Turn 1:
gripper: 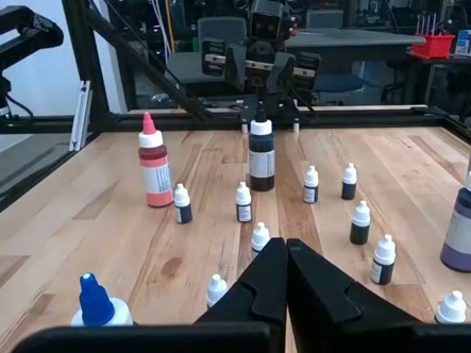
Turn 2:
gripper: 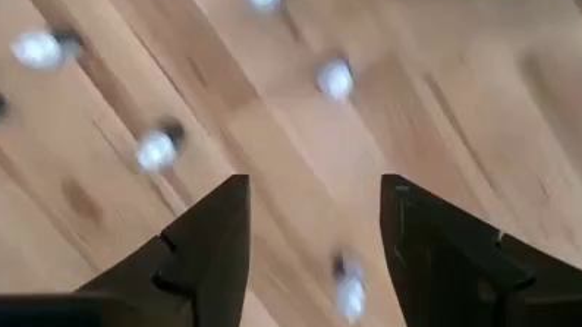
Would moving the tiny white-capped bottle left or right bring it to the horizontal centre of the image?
Right.
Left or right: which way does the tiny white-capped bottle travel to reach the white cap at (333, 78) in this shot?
Right.
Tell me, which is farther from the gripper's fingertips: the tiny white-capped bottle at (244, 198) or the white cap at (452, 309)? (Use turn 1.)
The tiny white-capped bottle.
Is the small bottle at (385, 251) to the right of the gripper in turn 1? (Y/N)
Y.
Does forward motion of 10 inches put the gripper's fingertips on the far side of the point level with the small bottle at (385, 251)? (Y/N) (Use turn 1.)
Y.
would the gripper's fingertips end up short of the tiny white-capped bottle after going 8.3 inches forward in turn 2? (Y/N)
N.
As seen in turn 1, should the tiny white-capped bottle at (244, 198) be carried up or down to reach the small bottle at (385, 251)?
Down.
